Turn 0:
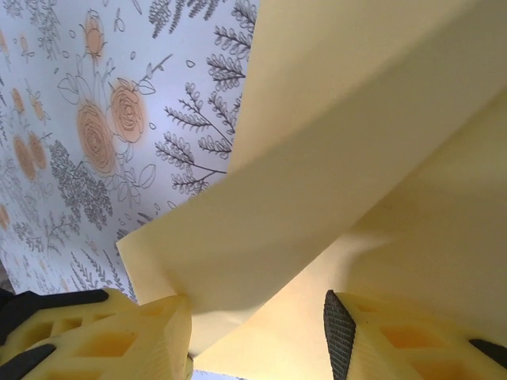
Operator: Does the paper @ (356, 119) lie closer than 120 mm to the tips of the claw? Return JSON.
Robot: {"result": true}
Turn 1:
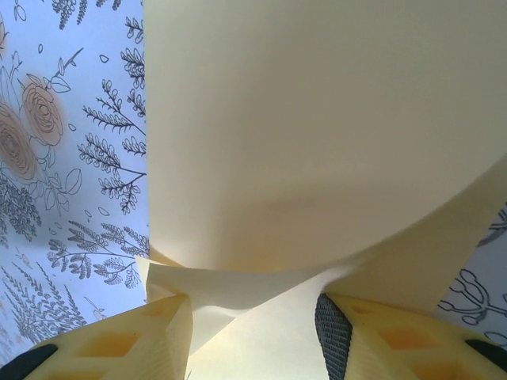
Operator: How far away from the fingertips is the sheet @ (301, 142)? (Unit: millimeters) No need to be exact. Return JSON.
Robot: {"result_mm": 51}
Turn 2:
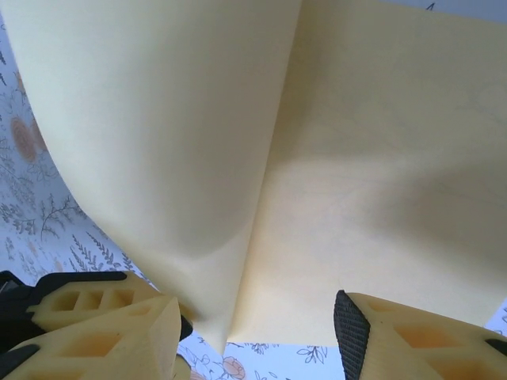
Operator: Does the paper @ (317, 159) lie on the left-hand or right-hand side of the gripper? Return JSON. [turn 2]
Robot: {"result": "right"}
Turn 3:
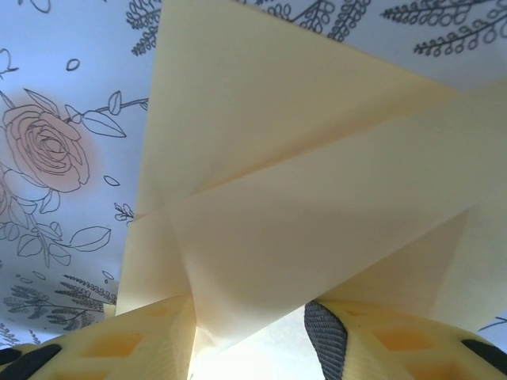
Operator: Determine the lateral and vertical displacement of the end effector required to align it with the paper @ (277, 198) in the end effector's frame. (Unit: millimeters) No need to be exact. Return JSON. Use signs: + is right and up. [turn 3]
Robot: {"right_mm": 4, "up_mm": 39}
